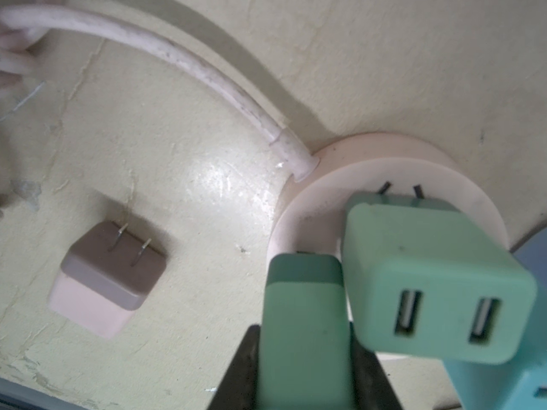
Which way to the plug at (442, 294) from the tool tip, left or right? right
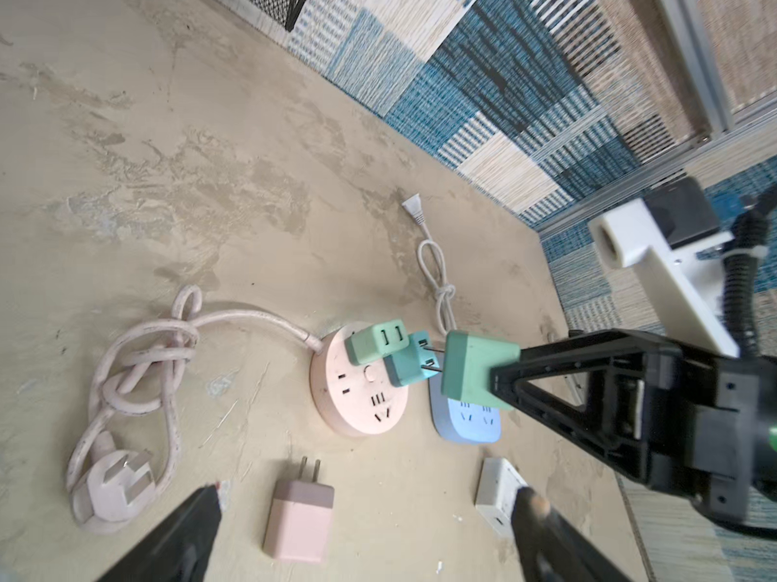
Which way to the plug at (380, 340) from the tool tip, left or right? right
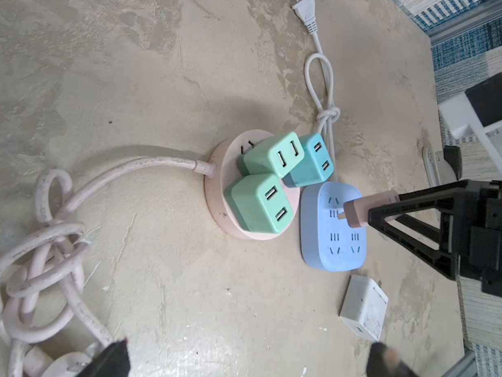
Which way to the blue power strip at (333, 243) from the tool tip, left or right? right
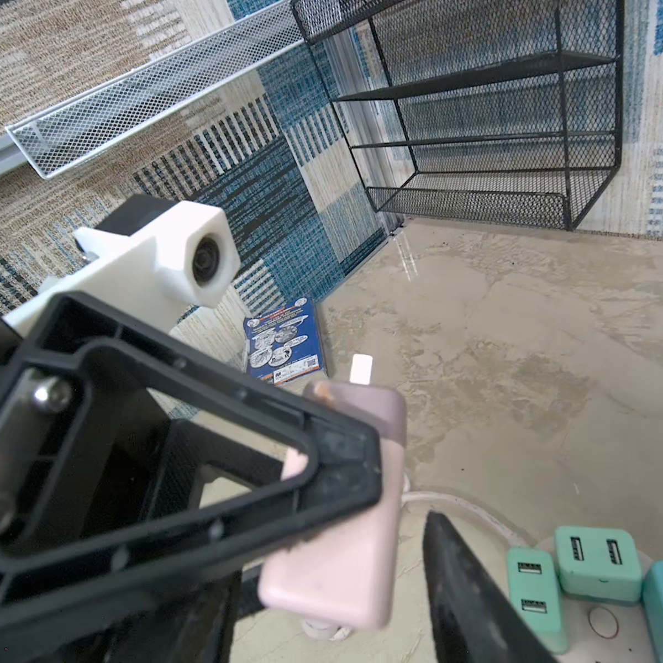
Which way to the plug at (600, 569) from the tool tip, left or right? right
